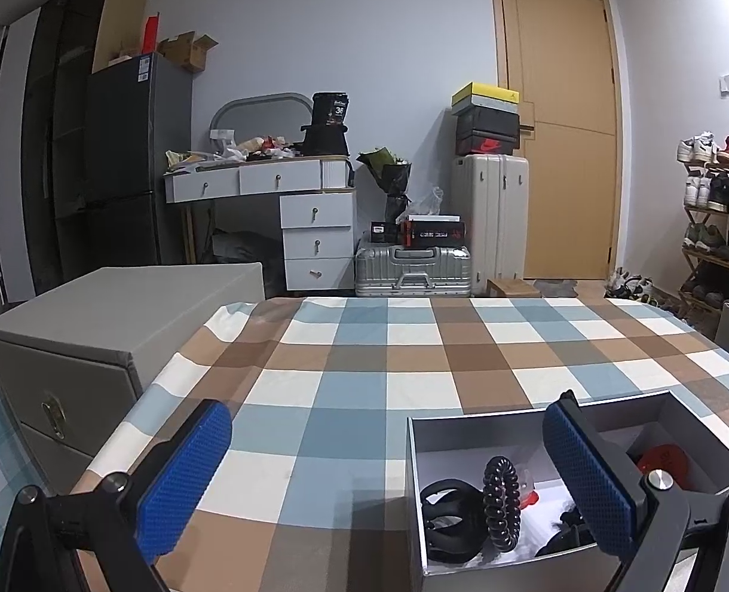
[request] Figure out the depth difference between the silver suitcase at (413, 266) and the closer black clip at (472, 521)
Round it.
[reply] 131 cm.
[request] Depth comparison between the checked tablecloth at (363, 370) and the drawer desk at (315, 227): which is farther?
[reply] Farther: the drawer desk
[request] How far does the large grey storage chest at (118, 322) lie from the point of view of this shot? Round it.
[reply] Roughly 37 cm.
